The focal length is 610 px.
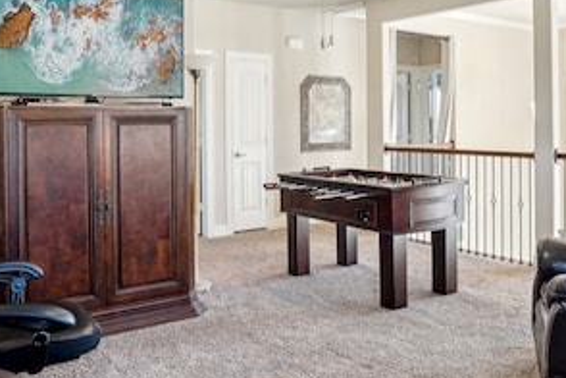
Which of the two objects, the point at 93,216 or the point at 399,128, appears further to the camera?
the point at 399,128

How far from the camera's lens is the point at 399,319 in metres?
3.94

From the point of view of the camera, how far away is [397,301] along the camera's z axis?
4131 mm

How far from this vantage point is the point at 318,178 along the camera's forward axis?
476 centimetres

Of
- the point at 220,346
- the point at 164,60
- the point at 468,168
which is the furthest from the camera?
the point at 468,168

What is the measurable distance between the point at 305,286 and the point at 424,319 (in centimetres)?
115

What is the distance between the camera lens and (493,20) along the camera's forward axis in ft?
25.5

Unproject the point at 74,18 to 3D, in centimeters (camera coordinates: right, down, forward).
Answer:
(-143, -119, 425)

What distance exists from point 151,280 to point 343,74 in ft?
14.7

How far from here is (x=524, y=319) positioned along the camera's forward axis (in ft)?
12.6

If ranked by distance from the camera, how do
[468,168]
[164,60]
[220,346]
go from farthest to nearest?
[468,168], [164,60], [220,346]

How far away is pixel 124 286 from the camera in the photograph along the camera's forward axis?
4.02 metres

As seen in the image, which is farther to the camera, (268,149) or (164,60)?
(268,149)

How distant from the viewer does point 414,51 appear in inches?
324

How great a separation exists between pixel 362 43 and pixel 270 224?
2.67 m

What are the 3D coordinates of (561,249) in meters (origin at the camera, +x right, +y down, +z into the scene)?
(1.43, 0.31, 3.04)

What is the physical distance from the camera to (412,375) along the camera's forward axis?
10.2 ft

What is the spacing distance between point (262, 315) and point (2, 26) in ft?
8.31

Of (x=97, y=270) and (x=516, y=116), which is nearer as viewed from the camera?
(x=97, y=270)

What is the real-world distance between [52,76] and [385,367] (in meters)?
2.89

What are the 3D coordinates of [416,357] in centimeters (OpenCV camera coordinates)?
(72, 89, 331)

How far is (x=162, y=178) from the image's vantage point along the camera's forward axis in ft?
13.6

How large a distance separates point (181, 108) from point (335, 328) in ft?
5.72
